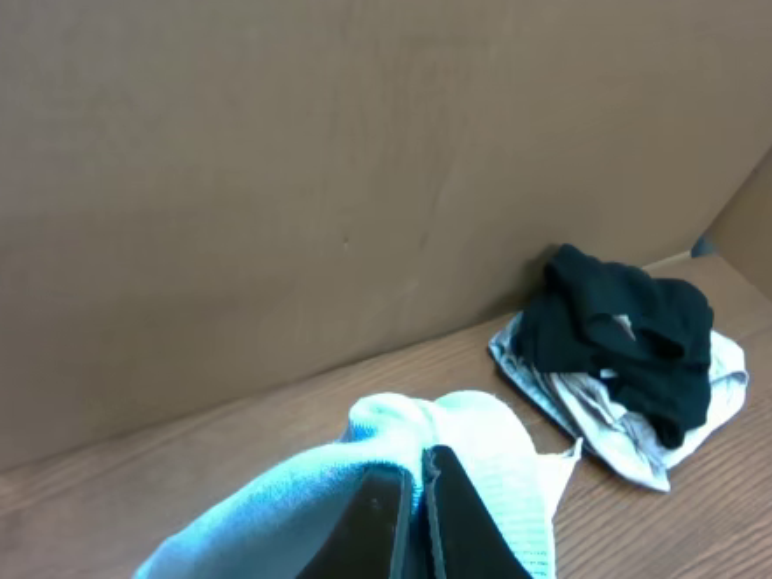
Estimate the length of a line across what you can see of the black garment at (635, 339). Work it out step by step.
Real size: about 22.4 cm
Opposite edges: (544, 285), (708, 383)
Size in the image = sqrt((708 - 544)^2 + (383 - 285)^2) = 191 px
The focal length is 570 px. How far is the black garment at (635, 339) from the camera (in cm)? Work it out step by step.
Depth = focal length * real size / size in the image = 570 * 22.4 / 191 = 66.8 cm
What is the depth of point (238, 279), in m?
0.503
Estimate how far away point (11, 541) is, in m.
0.522
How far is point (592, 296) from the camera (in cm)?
66.9
